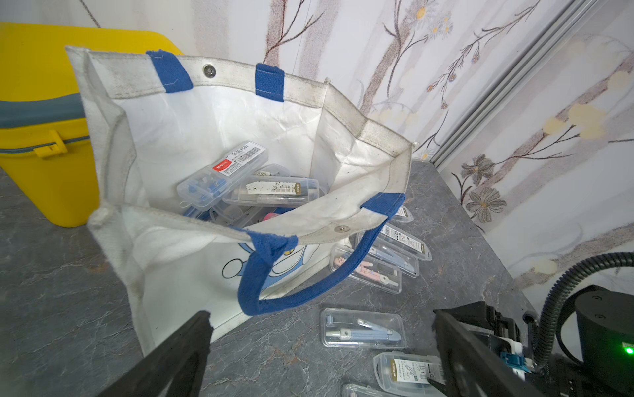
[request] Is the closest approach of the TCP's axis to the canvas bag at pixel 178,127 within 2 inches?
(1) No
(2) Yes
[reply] 1
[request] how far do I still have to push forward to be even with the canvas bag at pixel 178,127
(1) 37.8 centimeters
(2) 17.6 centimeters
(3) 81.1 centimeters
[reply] 2
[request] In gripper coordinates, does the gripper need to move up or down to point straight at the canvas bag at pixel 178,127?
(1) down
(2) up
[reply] 2
